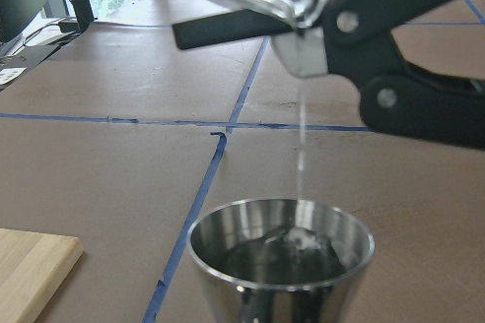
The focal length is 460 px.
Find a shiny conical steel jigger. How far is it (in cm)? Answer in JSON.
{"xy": [281, 263], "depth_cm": 15.0}
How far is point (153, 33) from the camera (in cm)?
94.0
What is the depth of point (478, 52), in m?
0.739
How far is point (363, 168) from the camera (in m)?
0.500
